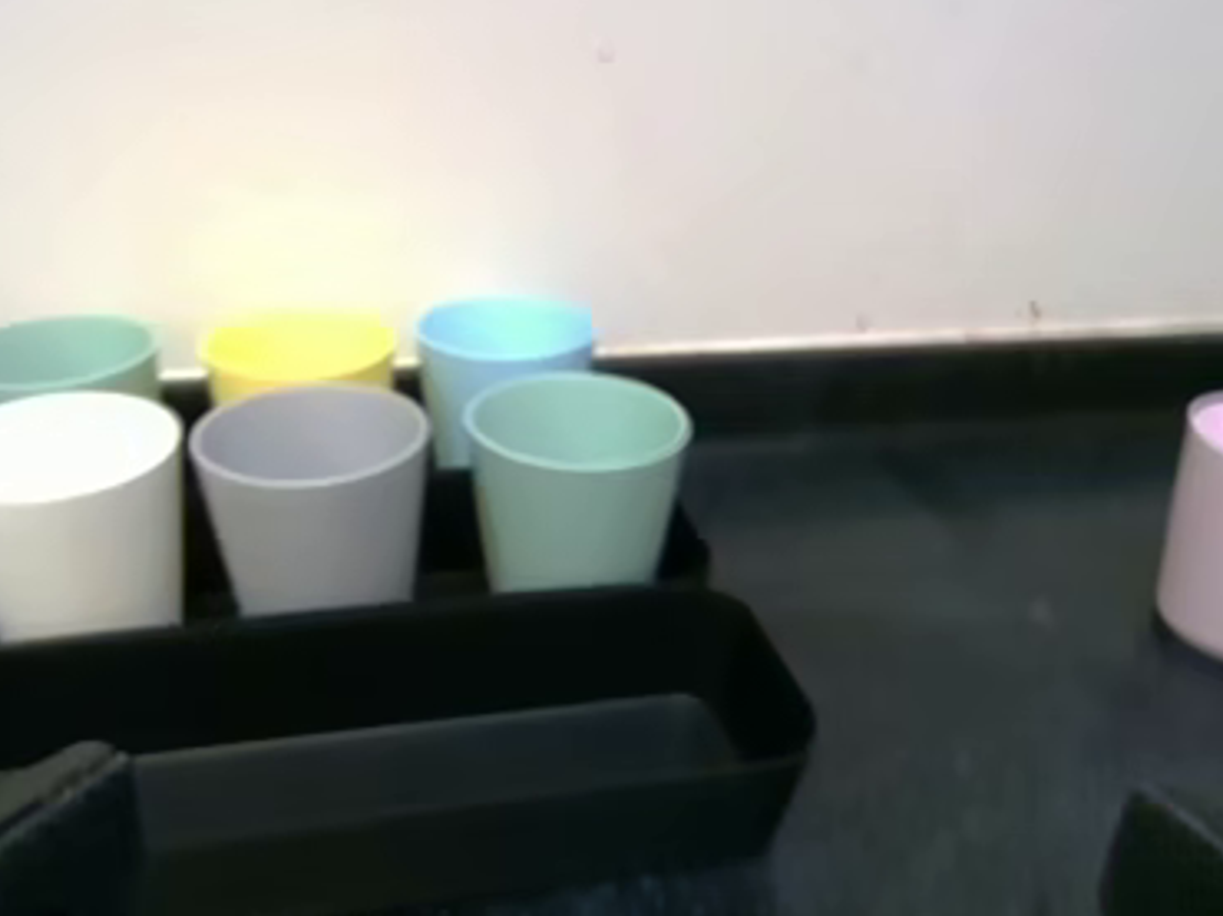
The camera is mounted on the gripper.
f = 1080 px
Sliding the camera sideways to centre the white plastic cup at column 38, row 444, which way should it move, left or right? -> left
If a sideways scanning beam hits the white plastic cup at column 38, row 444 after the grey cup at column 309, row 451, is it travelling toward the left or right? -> left
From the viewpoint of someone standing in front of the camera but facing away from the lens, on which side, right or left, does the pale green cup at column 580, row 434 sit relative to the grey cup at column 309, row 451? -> right
